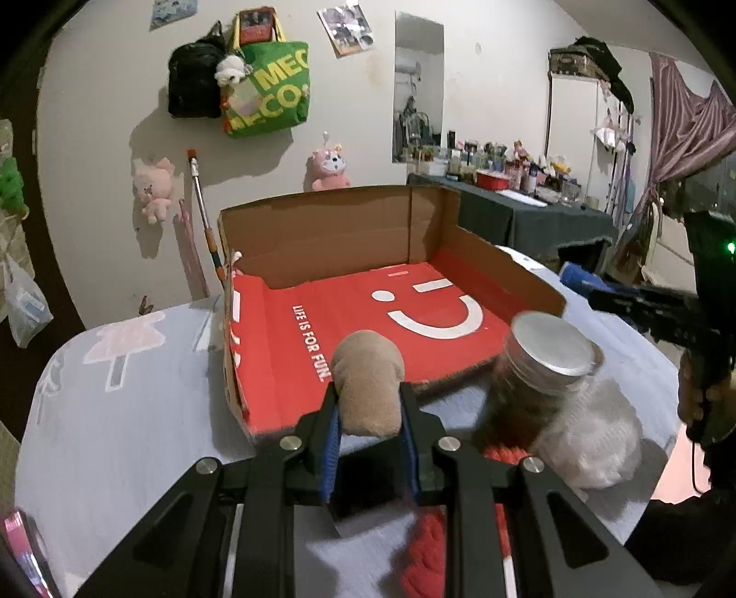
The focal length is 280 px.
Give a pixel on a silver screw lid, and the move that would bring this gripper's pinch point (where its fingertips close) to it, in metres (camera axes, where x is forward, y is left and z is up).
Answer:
[545, 368], offset (-0.009, -0.090, 0.010)

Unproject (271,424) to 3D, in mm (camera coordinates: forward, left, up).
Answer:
(207, 78, -85)

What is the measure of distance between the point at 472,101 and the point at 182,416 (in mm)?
1775

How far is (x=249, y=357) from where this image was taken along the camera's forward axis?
0.256 meters

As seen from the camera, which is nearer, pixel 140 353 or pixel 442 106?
pixel 140 353

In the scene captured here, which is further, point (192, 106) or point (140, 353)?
point (192, 106)

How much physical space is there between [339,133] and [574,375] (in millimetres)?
1281

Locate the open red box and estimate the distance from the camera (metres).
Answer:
[359, 313], 0.359 metres

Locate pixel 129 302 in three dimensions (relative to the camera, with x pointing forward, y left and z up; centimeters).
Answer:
(100.9, 116.3, 8.0)

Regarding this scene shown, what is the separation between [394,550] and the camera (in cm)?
14.6

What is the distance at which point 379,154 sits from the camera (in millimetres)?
1178

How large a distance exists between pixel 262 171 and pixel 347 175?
391 mm

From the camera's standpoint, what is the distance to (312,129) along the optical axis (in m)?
0.991

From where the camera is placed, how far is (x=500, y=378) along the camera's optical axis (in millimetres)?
157

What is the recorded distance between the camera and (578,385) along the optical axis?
12.2 cm

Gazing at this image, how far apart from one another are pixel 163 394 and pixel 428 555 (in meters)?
0.289

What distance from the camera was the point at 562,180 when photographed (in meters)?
1.163

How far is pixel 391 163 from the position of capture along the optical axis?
122.7 centimetres

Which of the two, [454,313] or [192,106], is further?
[192,106]
